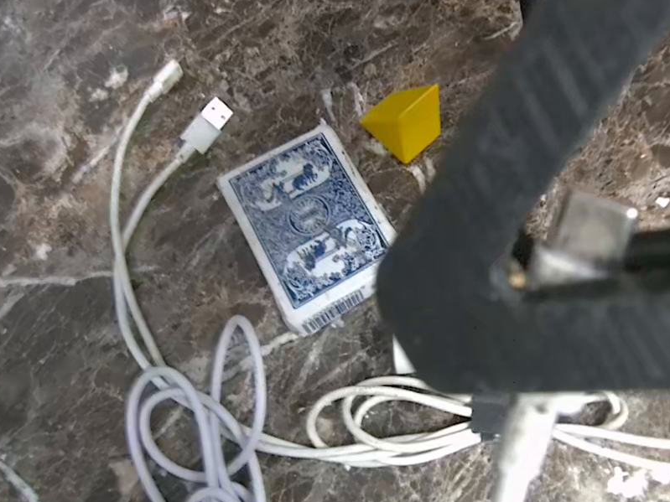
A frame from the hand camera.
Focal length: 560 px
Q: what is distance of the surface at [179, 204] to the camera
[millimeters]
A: About 343 mm.
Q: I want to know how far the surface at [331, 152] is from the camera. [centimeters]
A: Maybe 31.6 cm.
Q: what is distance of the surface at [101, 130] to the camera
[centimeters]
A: I'd say 37.4 cm.
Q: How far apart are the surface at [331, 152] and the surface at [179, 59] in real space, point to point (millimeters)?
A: Roughly 130 mm.
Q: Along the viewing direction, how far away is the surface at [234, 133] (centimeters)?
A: 35.7 cm, roughly.
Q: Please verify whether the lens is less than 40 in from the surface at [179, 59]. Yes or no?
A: Yes
